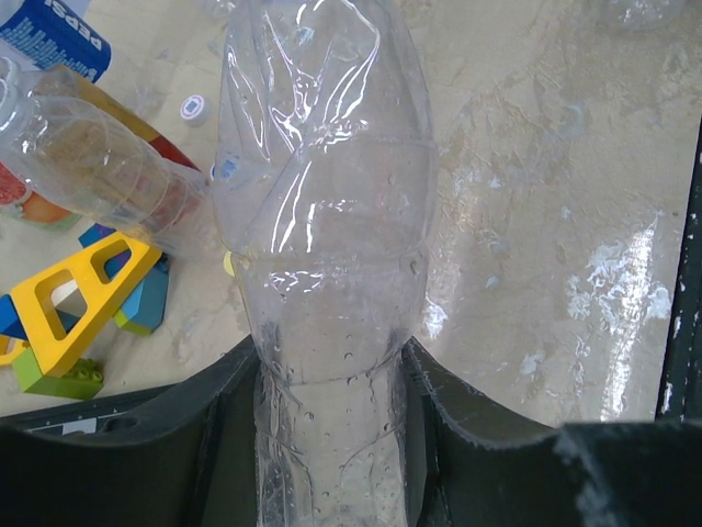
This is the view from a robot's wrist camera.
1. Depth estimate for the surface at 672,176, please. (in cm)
28.3cm
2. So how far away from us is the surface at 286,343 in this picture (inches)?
3.5in
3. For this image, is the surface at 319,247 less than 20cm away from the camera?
Yes
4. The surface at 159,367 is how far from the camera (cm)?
36.7cm
